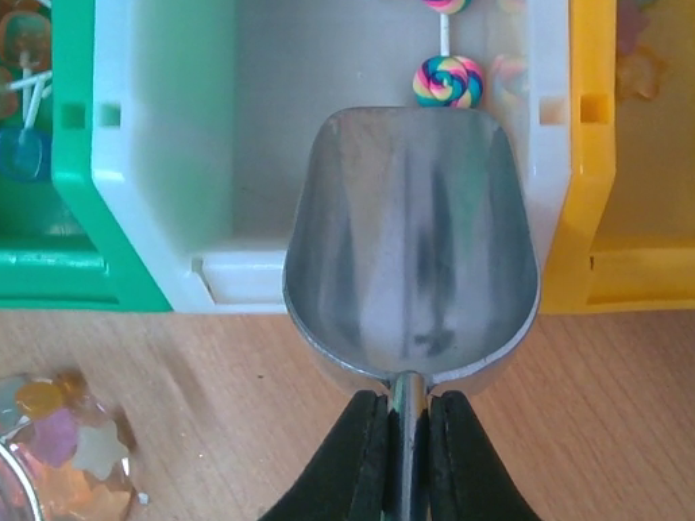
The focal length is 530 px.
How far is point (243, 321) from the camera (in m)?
0.21
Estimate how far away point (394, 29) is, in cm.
21.0
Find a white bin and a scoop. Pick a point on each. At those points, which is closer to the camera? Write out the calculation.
White bin: pixel (231, 47), depth ≈ 20.5 cm
Scoop: pixel (410, 273), depth ≈ 11.9 cm
Comparison: 11.9 < 20.5
Closer: scoop
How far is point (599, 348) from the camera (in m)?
0.21
